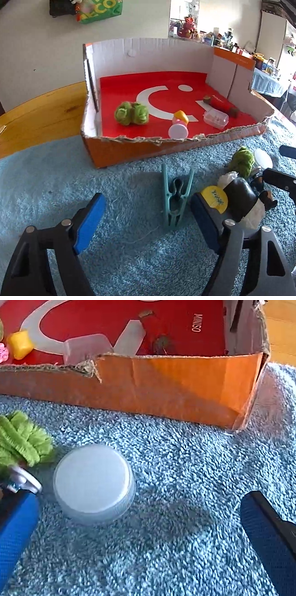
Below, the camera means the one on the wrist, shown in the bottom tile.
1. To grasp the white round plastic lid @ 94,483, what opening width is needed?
3.8 centimeters
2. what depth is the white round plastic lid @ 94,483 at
11.9 centimeters
